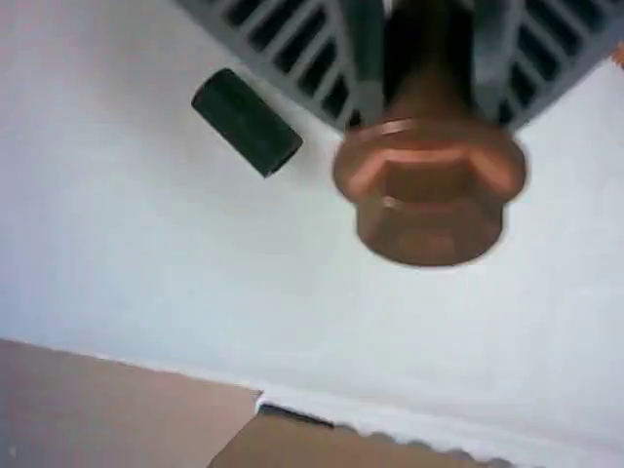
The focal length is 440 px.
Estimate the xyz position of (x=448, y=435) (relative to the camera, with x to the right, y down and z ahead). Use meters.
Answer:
(0.086, 0.126, 0.278)

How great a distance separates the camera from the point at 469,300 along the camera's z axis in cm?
31.9

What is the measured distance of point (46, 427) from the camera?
0.741ft

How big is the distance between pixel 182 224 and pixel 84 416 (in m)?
0.12

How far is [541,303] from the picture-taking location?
317 mm

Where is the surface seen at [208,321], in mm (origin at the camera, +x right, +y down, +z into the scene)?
(-61, 52, 262)

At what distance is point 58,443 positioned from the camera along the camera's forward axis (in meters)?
0.22

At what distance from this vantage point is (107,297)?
0.25m

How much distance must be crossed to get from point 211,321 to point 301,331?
56 mm

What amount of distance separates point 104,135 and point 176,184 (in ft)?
0.18

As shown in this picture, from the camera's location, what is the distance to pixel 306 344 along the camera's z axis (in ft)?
0.90

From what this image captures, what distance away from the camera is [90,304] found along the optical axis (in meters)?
0.25

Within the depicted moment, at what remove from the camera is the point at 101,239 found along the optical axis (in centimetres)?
26.3

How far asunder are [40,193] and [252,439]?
18.8 centimetres
